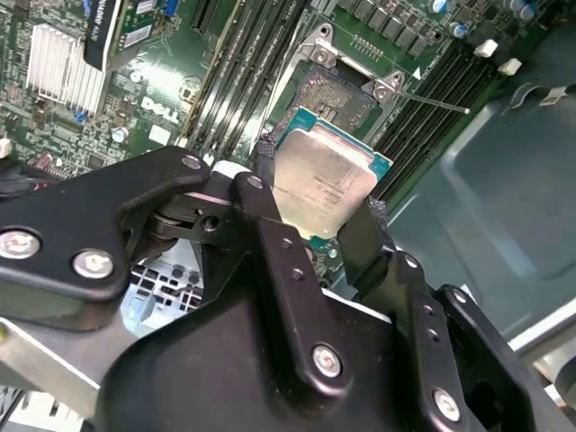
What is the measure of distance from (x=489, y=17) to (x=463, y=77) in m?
0.035

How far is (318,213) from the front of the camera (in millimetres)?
153

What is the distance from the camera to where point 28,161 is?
267mm

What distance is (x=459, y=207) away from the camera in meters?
0.225

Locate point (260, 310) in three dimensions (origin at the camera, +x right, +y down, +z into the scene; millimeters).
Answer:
(-5, 20, 74)

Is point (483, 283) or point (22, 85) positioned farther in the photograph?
point (22, 85)

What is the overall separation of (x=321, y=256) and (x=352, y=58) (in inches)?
6.52

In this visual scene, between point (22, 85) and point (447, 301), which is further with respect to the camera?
point (22, 85)

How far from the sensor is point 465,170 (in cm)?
23.7

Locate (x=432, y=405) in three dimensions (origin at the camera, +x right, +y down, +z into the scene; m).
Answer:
(0.027, 0.035, 0.065)

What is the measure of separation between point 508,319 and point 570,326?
24 millimetres

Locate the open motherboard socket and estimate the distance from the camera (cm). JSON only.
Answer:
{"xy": [341, 90], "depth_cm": 23.3}

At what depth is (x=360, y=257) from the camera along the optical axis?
0.136 metres

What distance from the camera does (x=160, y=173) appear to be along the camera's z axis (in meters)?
0.094

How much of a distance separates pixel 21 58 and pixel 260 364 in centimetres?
26.4

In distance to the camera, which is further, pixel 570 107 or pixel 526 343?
pixel 570 107

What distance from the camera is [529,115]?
0.682ft

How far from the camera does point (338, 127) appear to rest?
0.247 meters
